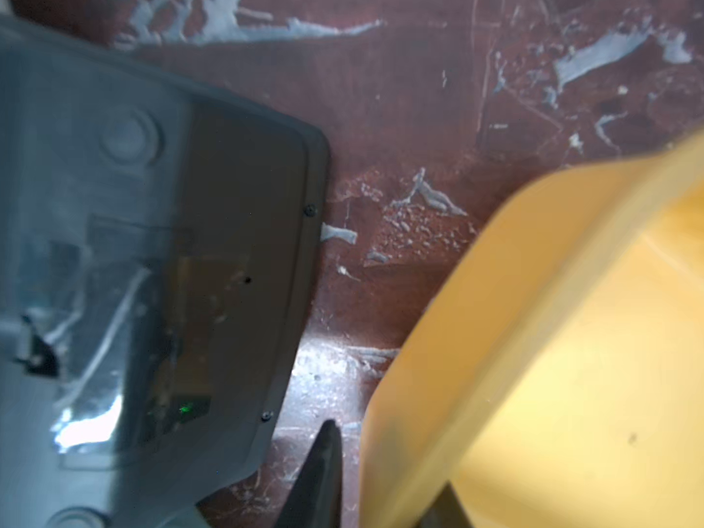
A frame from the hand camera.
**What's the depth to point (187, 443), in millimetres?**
98 mm.

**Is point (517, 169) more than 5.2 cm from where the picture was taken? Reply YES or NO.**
YES.

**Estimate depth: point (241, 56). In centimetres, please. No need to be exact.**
11 cm.

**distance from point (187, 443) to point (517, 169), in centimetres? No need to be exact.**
13 cm.

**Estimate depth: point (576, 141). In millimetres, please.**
113 mm.

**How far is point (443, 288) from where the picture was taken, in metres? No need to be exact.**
0.12 m.

